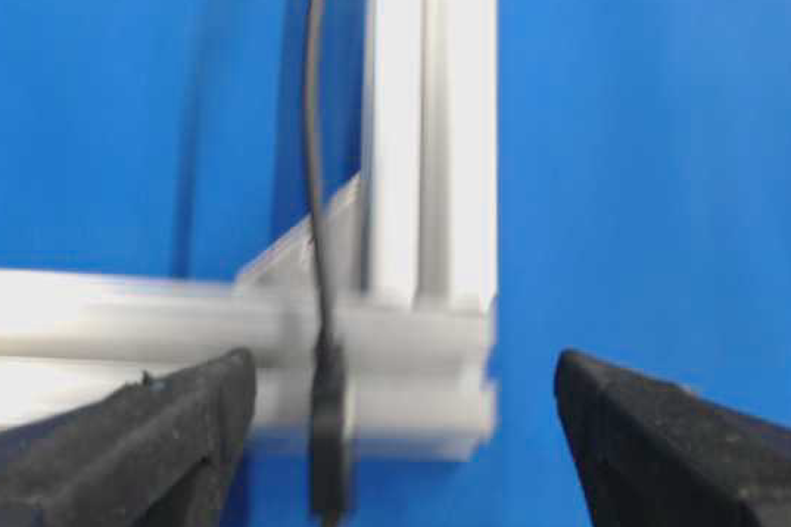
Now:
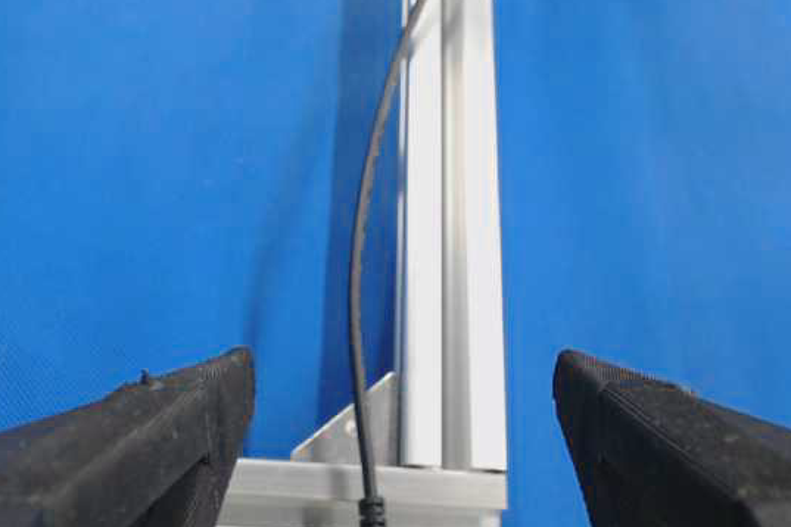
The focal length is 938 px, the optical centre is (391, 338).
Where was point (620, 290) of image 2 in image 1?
[633, 96]
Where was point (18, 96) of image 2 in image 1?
out of view
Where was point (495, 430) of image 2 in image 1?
[480, 260]
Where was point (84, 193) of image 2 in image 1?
out of view
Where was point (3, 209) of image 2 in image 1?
out of view
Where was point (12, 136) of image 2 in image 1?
out of view
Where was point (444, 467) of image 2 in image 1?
[416, 303]
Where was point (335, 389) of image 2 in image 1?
[287, 210]
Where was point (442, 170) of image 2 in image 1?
out of view
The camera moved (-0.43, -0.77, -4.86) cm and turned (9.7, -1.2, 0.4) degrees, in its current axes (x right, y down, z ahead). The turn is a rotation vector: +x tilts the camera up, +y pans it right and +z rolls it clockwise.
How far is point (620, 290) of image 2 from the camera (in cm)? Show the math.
Match in image 1: (633, 96)
Lens distortion: small
With the camera's turn undone = (633, 96) rotated by (-9.7, 1.2, -0.4) degrees = (646, 257)
Parallax in y = 257 - 290 = -33 px
Pixels from centre = 257 - 338 = -81 px
Depth = (focal length * move down - pixels from centre * move ahead) / parallax = (938 * (-0.77) - (-81) * (-4.86)) / (-33) = (-722.26 - 393.66) / (-33) = -1115.92 / (-33) = 33.8 cm
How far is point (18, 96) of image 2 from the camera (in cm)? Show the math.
Match in image 1: out of view, so can't triangulate
Estimated depth: about 32.6 cm
